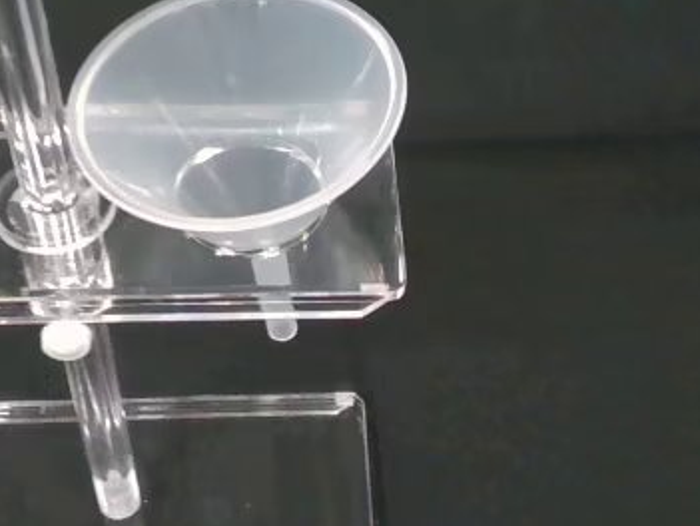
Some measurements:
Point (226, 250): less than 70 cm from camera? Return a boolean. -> true
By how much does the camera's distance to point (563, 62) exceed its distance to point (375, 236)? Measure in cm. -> 33.2
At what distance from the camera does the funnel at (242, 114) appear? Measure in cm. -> 35.2
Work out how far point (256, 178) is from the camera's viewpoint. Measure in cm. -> 34.2
